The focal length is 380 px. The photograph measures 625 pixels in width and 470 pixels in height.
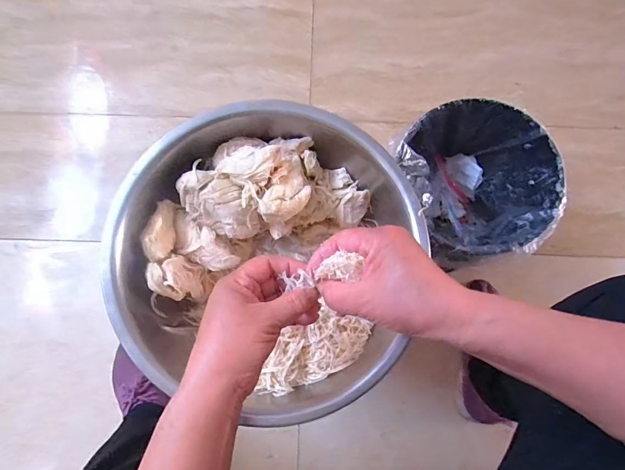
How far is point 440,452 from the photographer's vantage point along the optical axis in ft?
2.212

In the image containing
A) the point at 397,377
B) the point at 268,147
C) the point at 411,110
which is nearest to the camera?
the point at 268,147

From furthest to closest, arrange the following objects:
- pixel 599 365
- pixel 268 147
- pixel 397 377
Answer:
pixel 397 377, pixel 268 147, pixel 599 365

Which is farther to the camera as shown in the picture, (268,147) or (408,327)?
(268,147)

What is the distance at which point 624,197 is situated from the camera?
2.526 ft

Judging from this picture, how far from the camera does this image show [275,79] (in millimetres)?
813

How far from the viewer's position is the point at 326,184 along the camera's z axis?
48.1 centimetres

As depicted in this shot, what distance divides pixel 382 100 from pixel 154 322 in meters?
0.615

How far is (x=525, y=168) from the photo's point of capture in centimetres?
55.0

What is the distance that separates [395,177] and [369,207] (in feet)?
0.250

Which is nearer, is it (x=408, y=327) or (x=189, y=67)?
(x=408, y=327)

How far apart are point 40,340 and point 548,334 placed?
81.8 cm

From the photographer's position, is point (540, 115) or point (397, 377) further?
point (540, 115)

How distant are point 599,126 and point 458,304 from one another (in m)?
0.769

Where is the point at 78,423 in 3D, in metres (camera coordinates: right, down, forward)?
(-0.412, 0.332, 0.676)

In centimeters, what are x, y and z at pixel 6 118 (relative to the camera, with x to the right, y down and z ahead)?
(-64.6, -24.6, 81.0)

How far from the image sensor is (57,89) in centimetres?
82.9

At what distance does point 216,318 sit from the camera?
285 mm

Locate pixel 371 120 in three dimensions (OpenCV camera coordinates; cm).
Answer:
(12.1, -23.2, 78.3)

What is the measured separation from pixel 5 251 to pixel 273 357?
2.129ft

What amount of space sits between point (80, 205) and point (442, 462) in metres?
0.830

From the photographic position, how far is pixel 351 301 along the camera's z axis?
11.09 inches

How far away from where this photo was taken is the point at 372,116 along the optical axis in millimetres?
784
